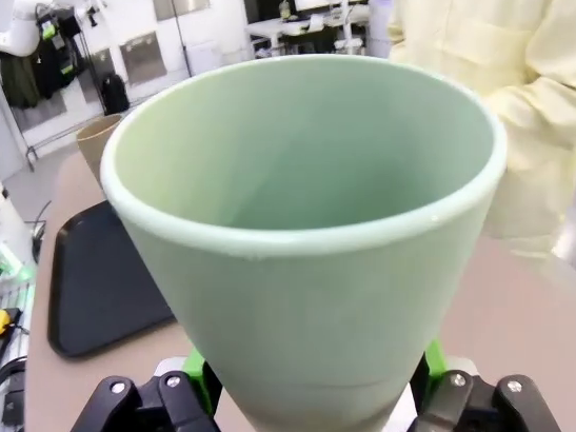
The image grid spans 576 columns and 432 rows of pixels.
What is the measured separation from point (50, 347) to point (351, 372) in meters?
0.473

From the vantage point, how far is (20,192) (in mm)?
3091

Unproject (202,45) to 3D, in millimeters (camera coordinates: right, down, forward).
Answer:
(-946, -1851, 3815)

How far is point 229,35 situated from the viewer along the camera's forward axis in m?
3.945

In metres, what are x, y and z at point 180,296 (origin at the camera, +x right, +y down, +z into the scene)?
(-0.020, 0.015, 0.069)

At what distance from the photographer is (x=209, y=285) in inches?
2.46

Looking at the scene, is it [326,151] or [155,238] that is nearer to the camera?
[155,238]

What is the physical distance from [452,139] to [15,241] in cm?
97.8

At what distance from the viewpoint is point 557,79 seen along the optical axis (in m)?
0.442

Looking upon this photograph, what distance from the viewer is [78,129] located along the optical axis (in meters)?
3.731

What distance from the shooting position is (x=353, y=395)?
0.084 meters

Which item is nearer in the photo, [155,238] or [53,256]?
[155,238]

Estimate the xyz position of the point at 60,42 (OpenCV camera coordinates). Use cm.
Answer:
(-49.1, -36.9, 65.5)

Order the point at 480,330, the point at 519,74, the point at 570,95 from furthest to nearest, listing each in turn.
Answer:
the point at 519,74 > the point at 570,95 > the point at 480,330

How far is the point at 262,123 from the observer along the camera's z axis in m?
0.109

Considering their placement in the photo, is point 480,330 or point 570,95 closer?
point 480,330

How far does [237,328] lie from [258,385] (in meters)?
0.024

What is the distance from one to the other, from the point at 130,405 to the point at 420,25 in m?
0.725

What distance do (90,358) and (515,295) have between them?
482 mm

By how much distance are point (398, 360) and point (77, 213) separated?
2.384 ft

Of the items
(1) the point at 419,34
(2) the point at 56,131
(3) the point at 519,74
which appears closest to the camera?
(3) the point at 519,74

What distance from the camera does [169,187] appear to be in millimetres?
96

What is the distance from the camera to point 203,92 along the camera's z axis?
98 mm
